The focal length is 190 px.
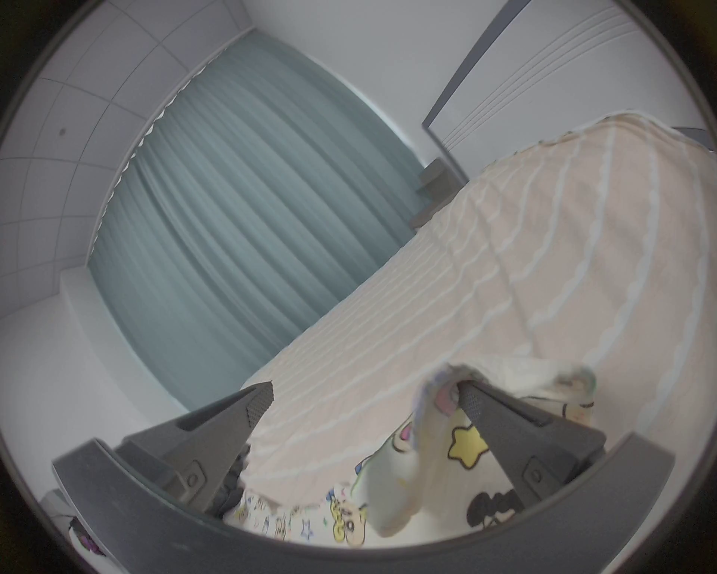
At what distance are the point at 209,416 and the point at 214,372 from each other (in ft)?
6.791

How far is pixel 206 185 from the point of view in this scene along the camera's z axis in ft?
3.689

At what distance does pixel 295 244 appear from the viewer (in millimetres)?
1287

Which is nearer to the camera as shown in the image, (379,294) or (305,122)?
(379,294)

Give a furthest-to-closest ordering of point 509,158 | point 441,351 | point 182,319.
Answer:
point 182,319 > point 509,158 > point 441,351

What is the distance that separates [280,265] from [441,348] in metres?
1.262

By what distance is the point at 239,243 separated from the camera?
1248mm

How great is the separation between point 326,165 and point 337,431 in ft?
4.619

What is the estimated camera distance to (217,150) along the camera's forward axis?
1068 millimetres

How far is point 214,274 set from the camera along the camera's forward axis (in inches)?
49.34

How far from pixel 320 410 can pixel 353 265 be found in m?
1.067

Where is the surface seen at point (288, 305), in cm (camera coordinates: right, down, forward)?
(-51.1, 13.6, 137.2)

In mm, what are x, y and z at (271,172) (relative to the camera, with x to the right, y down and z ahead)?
(-603, -794, 1157)

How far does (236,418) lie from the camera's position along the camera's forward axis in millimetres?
58

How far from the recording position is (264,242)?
1.265 metres

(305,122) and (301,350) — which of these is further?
(305,122)

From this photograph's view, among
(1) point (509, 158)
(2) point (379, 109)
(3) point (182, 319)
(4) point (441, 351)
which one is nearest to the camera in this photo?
(4) point (441, 351)

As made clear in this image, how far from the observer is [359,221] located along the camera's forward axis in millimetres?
1281

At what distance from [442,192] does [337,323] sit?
3.341 feet

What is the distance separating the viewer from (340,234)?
1292 millimetres

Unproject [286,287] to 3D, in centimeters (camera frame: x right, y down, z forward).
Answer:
(-51.1, 0.2, 134.3)

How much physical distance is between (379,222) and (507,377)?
4.165ft

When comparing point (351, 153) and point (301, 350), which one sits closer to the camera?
point (301, 350)
